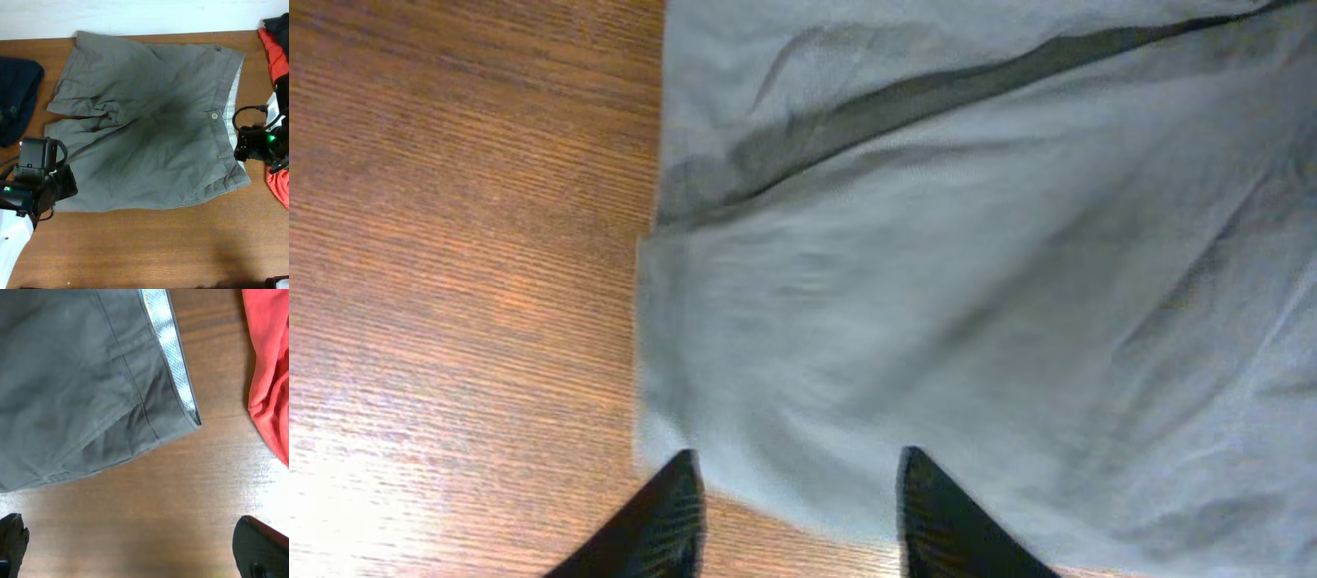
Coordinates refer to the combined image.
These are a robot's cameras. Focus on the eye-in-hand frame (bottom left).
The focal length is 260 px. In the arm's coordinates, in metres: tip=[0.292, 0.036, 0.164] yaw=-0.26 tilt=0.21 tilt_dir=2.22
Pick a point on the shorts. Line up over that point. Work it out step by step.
Shorts: at (19, 393)
Spot straight below the gripper: (159, 420)
Error right in the image ≈ -0.145 m
Error up in the image ≈ 0.020 m
Image right, in the arm's axes = (cos(yaw), sin(yaw)) = (cos(-0.26), sin(-0.26)) = (0.966, -0.257)
Image up, in the arm's axes = (-sin(yaw), cos(yaw)) = (0.257, 0.966)
Move = error right × image right + error up × image up = -0.145 × (0.966, -0.257) + 0.020 × (0.257, 0.966) = (-0.135, 0.057) m
Target = tip + move = (0.292, 0.036) + (-0.135, 0.057) = (0.157, 0.093) m
Length of the move = √((-0.135)² + 0.057²) = 0.147 m
Lined up to begin with (within 0.02 m)? 0.147 ≥ 0.02, so no
